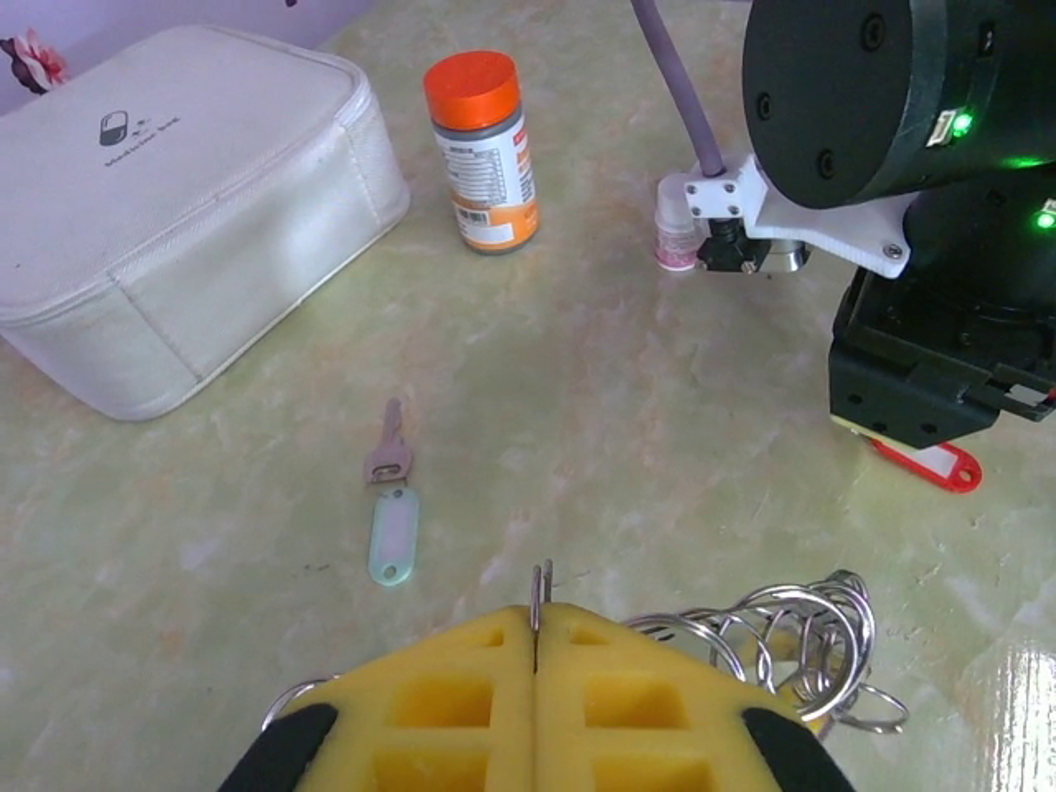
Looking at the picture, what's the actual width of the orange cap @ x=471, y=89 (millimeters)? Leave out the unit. 49
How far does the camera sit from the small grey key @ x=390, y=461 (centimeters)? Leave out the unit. 33.4
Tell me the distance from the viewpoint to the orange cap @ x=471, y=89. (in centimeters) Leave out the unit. 34.3
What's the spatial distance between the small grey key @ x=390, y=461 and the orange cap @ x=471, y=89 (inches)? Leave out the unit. 7.9
